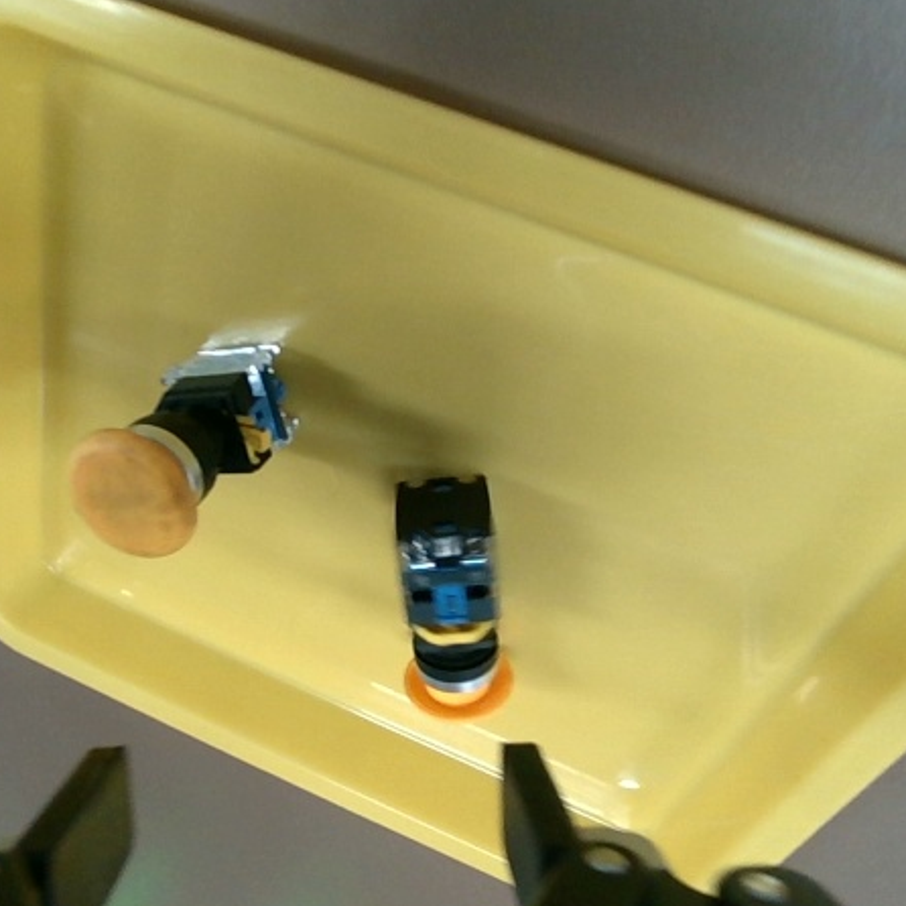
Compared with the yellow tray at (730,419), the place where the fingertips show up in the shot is lower.
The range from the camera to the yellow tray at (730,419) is 21.8 centimeters.
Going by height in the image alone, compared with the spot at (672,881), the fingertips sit higher.
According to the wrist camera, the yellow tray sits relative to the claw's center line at 7.1 centimeters up.
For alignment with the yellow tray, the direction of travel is right.
